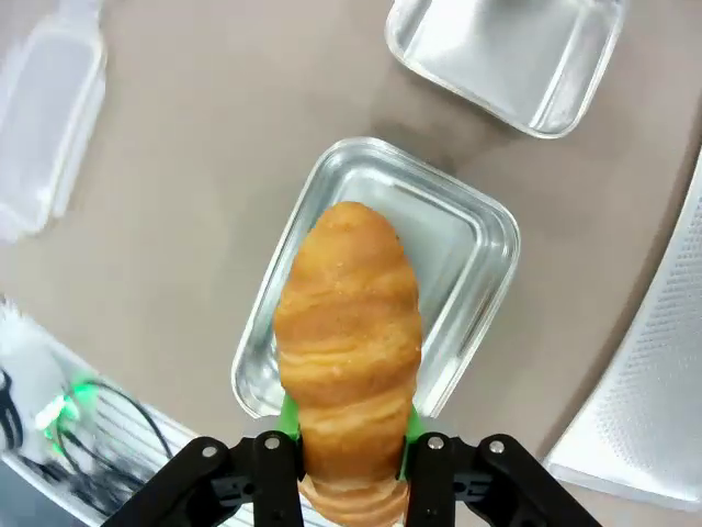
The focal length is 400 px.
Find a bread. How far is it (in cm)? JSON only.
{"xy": [347, 323], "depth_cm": 10.3}
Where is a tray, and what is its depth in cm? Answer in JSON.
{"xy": [528, 59], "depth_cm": 23.6}
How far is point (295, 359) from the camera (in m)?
0.106
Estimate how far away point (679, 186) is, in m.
0.242
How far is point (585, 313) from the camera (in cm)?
27.0
